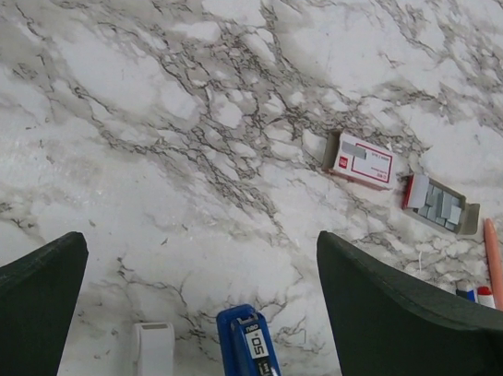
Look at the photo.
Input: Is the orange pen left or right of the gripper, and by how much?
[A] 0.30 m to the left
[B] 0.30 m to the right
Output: [B]
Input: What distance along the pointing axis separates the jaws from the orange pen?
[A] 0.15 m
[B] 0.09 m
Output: [A]
